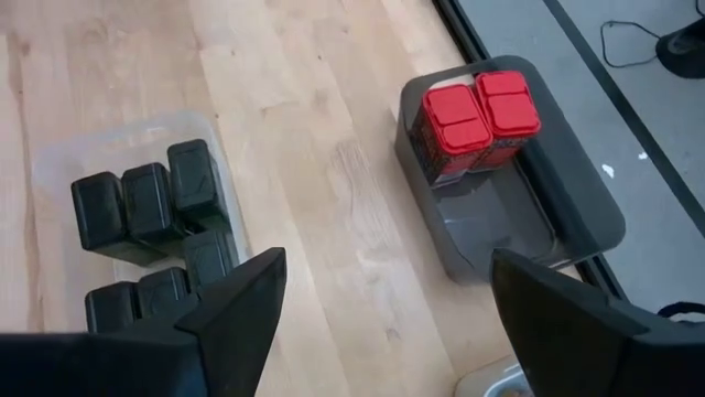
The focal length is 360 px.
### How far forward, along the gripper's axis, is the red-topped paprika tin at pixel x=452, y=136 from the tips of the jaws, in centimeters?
Approximately 20.3 cm

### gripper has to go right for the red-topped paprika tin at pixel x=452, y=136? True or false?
True

